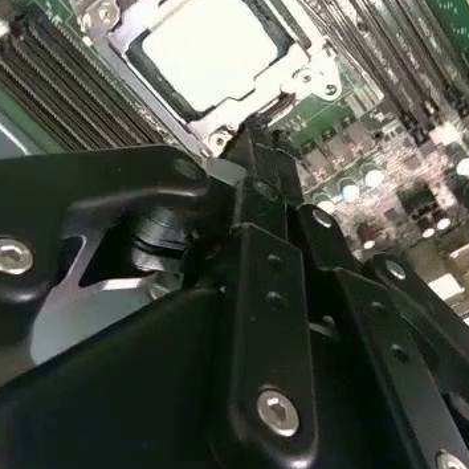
To grasp the cpu at (211, 44), what opening width is needed?
4.3 cm

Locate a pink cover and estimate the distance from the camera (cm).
I can't spot any pink cover.

